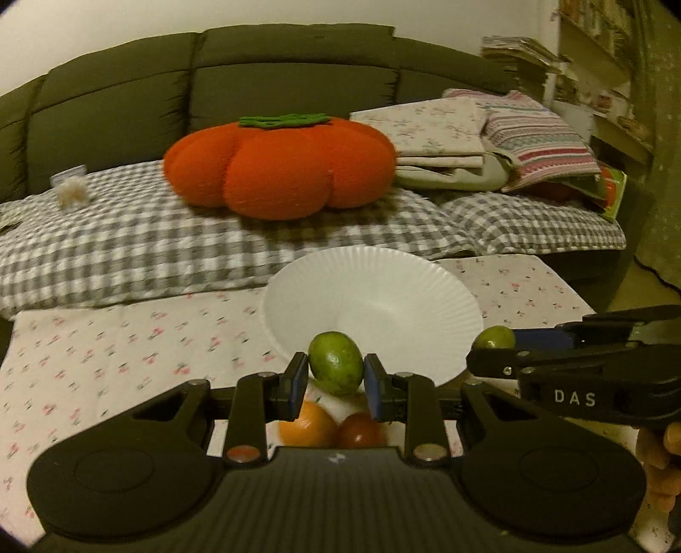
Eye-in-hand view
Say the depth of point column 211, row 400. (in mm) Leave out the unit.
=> 91
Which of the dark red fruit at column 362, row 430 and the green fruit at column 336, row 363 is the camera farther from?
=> dark red fruit
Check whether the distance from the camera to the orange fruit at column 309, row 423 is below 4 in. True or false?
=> false
